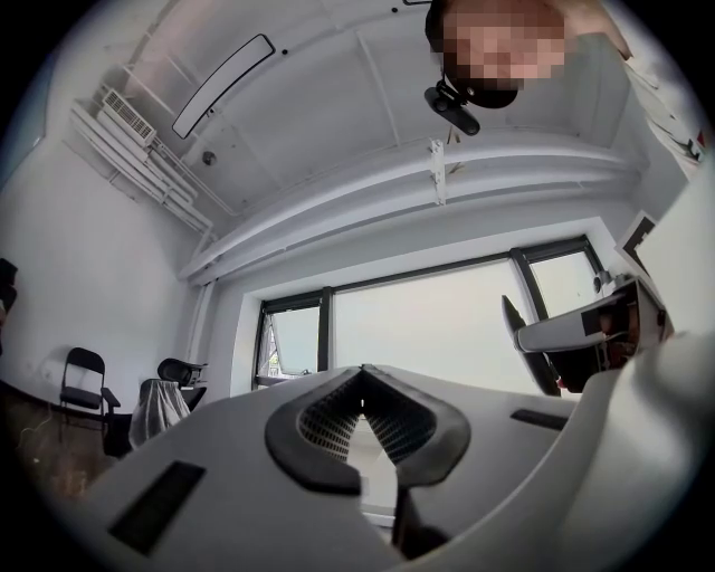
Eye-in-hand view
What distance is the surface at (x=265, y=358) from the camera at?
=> 168 cm.
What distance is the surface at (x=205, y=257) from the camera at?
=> 134 cm.
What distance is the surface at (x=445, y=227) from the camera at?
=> 108 cm.
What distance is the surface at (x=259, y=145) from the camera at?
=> 146 cm.
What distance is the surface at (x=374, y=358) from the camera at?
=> 127 cm.
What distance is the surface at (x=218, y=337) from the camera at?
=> 158 cm.
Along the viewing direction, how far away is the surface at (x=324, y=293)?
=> 156 cm.
